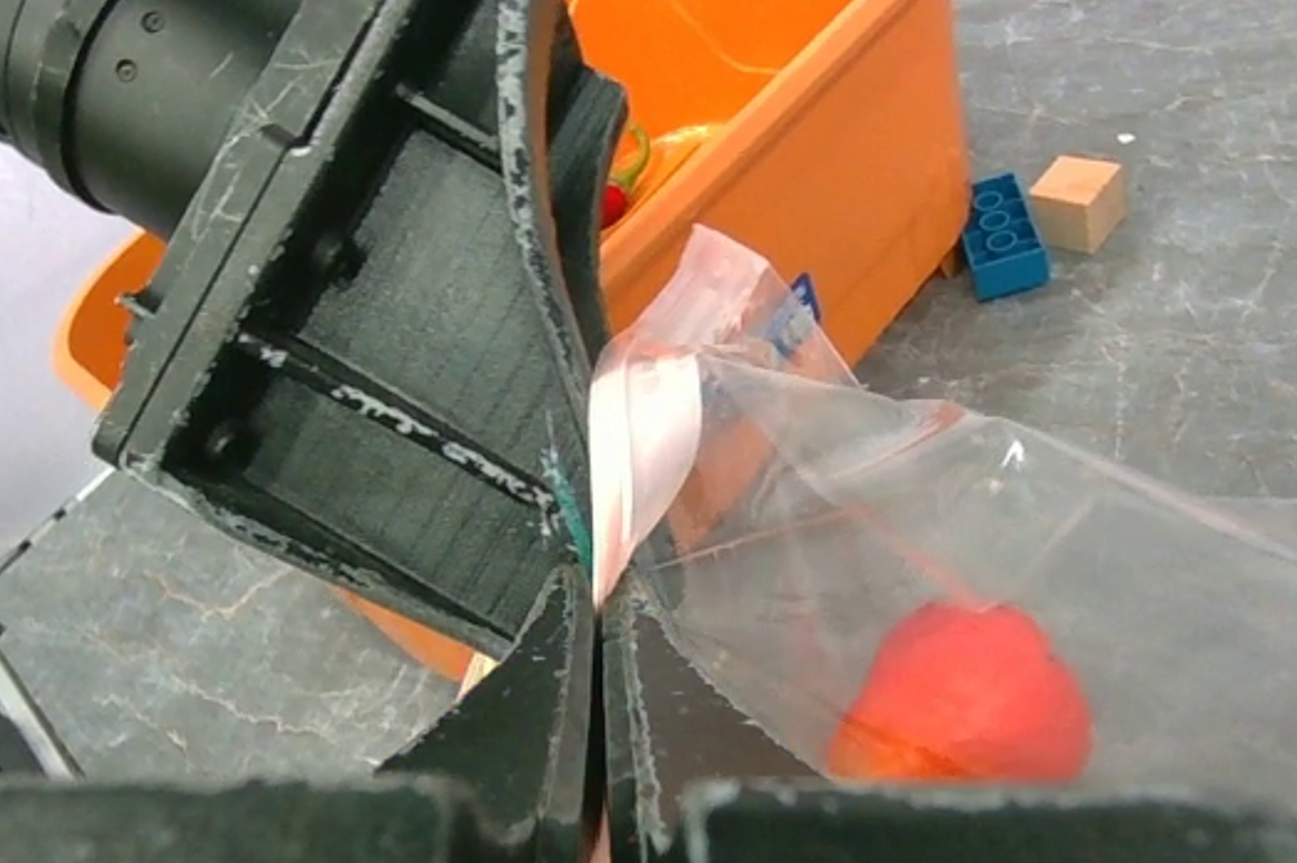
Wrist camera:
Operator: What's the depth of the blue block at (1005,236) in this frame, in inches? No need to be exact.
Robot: Estimated at 19 in.
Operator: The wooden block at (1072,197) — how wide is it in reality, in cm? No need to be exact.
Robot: Around 4 cm, I'd say.
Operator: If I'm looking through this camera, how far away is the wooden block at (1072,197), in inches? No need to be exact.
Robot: I'd estimate 18 in.
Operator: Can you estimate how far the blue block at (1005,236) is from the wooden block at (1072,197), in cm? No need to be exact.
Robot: My estimate is 3 cm.
